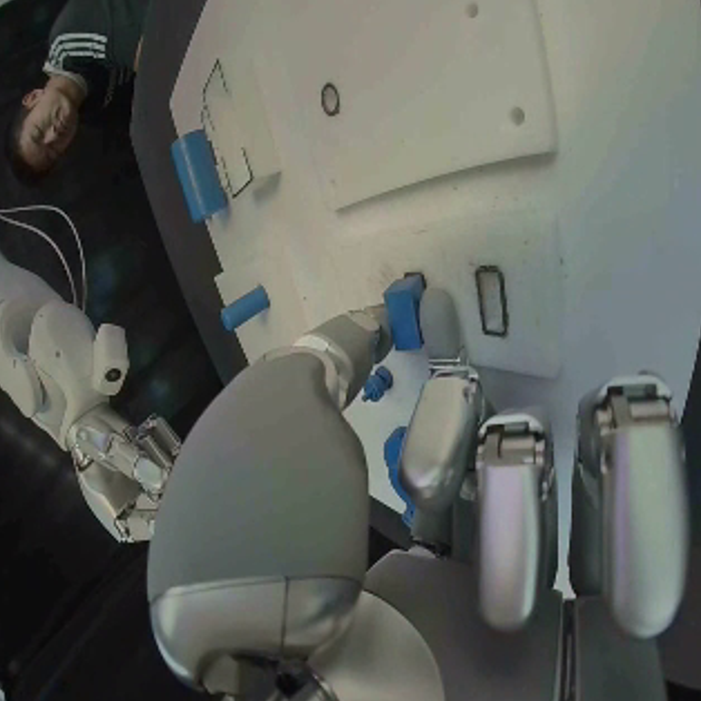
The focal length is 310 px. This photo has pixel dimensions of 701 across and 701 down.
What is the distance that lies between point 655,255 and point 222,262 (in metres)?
0.36

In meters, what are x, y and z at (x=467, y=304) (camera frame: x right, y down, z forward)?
(0.048, -0.016, 0.120)

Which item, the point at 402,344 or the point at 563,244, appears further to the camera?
the point at 402,344

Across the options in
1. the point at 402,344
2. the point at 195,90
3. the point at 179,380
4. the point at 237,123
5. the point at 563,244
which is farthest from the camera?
the point at 179,380

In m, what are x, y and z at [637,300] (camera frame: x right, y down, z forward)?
(0.096, -0.016, 0.073)

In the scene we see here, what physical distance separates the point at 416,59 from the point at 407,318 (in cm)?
8.4

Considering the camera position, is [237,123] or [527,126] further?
[237,123]

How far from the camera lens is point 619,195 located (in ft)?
0.22

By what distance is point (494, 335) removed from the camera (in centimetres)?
11.6

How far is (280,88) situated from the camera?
0.15m

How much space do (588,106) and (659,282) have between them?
0.05m

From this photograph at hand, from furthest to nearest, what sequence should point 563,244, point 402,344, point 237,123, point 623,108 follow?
point 237,123 > point 402,344 > point 563,244 > point 623,108

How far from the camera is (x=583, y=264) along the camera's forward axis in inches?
3.31

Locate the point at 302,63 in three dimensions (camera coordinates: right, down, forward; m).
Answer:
(-0.029, -0.116, 0.130)

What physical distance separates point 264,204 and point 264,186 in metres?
0.01

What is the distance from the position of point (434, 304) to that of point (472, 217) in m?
0.03

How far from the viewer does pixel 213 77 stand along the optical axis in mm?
163

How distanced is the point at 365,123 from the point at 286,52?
0.07 metres

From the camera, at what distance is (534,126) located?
74mm

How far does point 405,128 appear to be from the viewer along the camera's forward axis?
10.6 cm

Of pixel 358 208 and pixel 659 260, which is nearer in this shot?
pixel 659 260

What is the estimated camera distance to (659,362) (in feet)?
0.23

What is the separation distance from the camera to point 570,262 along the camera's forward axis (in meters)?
0.09
